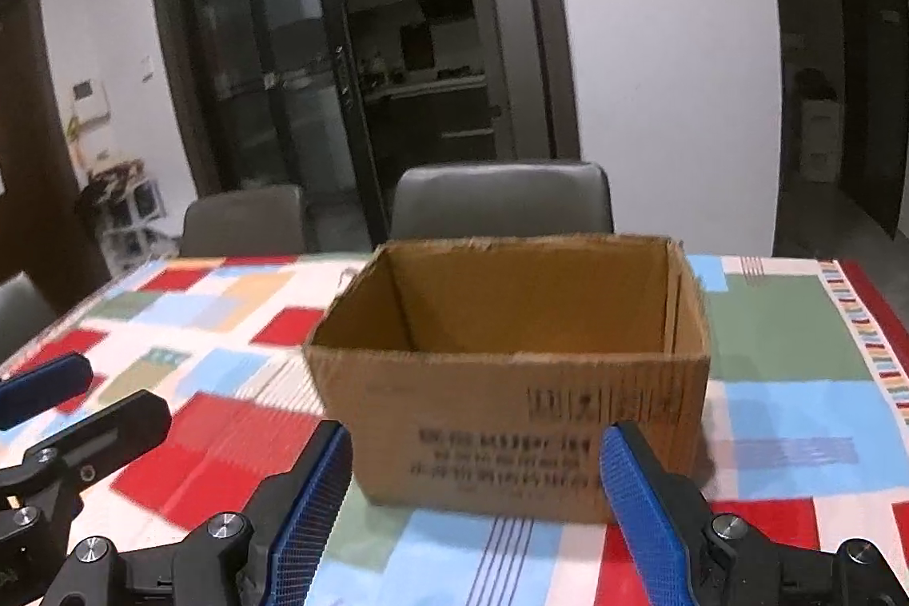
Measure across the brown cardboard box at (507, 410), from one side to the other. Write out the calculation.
Actual span ≈ 20.3 cm
Edges: (507, 239), (507, 515)
Span in pixels = 515 - 239 = 276 px
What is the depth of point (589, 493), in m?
0.290
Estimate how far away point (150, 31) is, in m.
1.489
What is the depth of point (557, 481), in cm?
28.9
